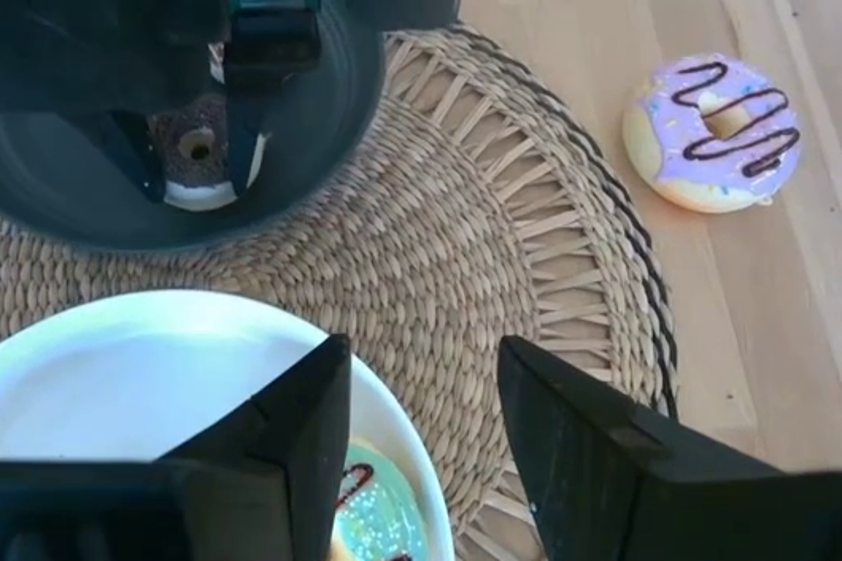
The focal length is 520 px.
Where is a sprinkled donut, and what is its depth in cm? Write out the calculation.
Location: (712, 135)
Endpoints: (647, 84), (778, 187)
Size in the image = sqrt((778 - 647)**2 + (187 - 84)**2) = 167 px
Actual size ~ 7.9 cm
Depth = focal length * actual size / size in the image = 520 * 7.9 / 167 = 24.6 cm
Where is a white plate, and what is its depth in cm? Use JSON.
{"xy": [119, 375], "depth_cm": 20.0}
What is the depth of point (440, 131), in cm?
25.8
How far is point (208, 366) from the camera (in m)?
0.20
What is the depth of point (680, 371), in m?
0.23
